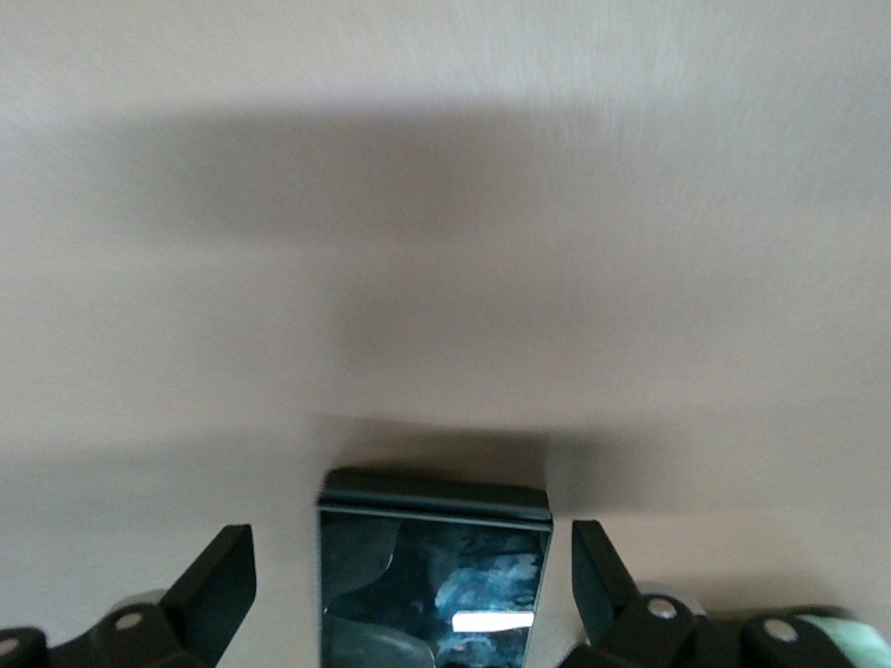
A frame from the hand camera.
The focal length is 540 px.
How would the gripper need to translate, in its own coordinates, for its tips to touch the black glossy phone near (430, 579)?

right 5 mm, down 15 mm, back 0 mm

